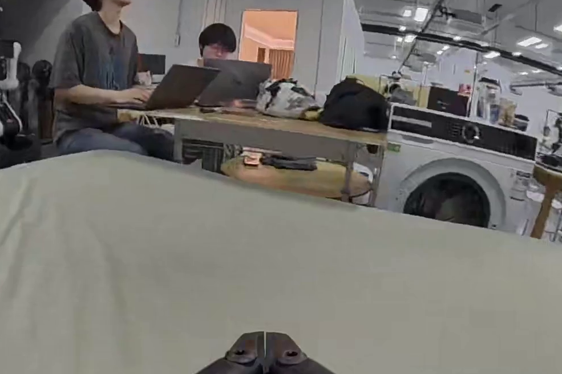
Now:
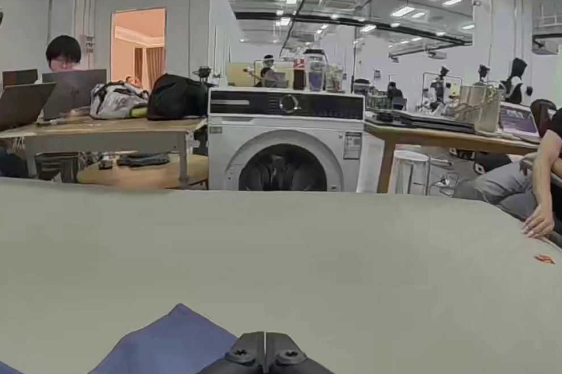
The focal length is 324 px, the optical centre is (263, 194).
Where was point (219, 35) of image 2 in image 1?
[347, 45]
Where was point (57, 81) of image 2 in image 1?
[220, 68]
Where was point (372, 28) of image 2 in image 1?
[496, 55]
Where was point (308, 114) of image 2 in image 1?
[485, 147]
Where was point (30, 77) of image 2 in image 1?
[156, 62]
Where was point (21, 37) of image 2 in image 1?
[155, 22]
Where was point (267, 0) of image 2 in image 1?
[392, 14]
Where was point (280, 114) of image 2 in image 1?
[459, 142]
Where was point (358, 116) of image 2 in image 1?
[530, 156]
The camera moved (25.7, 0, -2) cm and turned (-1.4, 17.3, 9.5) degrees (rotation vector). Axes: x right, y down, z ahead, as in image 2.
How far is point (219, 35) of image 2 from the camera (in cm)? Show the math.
Match in image 1: (347, 45)
Lens distortion: too large to triangulate
Estimated depth ≈ 634.2 cm
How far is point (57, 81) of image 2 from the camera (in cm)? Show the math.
Match in image 1: (220, 68)
Lens distortion: too large to triangulate
Estimated depth ≈ 121.1 cm
